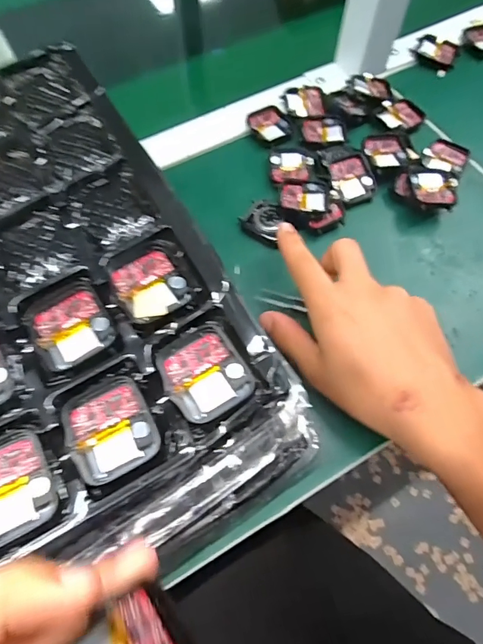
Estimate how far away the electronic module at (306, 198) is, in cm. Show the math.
Edges: (279, 199), (328, 199)
True span ≈ 4.2 cm
Span in pixels = 328 - 279 = 49 px
Focal length ≈ 430 px
Distance from the camera = focal length × true span / span in pixels = 430 × 4.2 / 49 = 36.9 cm
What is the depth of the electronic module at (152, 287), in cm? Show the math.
Edges: (120, 306), (185, 264)
True span ≈ 4.1 cm
Span in pixels = √((185 - 120)² + (306 - 264)²) = 77 px
Distance from the camera = focal length × true span / span in pixels = 430 × 4.1 / 77 = 22.9 cm
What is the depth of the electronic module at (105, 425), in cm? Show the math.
Edges: (69, 455), (150, 411)
True span ≈ 4.3 cm
Span in pixels = √((150 - 69)² + (455 - 411)²) = 92 px
Distance from the camera = focal length × true span / span in pixels = 430 × 4.3 / 92 = 20.1 cm
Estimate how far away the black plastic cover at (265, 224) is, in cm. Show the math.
Edges: (239, 218), (277, 232)
True span ≈ 3.5 cm
Span in pixels = √((277 - 239)² + (232 - 218)²) = 40 px
Distance from the camera = focal length × true span / span in pixels = 430 × 3.5 / 40 = 37.6 cm
